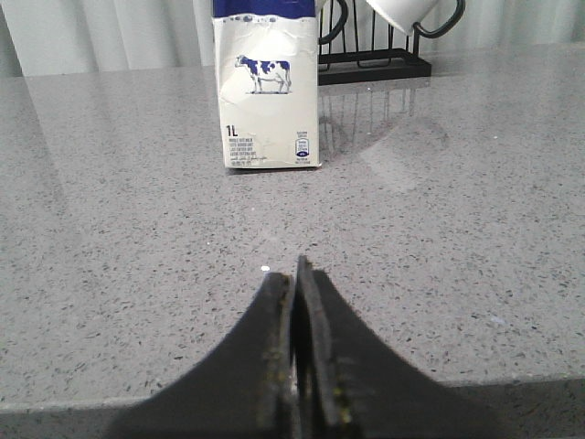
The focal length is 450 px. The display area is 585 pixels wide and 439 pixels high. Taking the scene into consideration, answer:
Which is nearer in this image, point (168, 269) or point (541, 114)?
point (168, 269)

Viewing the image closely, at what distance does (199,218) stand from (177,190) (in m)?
0.050

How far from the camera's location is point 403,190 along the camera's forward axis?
31.2cm

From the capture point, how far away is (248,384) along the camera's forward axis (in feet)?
0.219

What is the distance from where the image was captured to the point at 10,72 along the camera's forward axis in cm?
74.4

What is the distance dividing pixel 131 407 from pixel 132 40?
67.1 cm

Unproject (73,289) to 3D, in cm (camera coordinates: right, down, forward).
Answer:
(-11.5, 4.7, 23.7)

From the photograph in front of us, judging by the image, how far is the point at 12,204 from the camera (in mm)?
332

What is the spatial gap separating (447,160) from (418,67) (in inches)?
10.73

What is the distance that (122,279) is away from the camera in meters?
0.242

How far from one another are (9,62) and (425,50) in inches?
27.05

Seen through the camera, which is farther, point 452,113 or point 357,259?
point 452,113

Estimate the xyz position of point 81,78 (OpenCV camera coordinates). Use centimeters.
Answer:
(-32.7, -18.7, 69.9)

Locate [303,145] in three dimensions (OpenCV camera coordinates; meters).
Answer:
(0.007, -0.040, 0.340)

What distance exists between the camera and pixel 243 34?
304mm

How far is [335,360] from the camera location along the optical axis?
73 millimetres

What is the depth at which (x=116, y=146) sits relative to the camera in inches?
16.77

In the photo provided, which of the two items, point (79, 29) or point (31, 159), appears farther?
point (79, 29)

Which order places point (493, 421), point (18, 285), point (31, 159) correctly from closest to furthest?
point (493, 421), point (18, 285), point (31, 159)

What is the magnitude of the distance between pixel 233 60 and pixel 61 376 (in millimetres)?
218

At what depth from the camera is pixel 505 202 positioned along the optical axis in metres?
0.288

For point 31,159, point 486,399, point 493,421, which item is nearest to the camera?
point 493,421

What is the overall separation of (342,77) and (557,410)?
0.474 metres
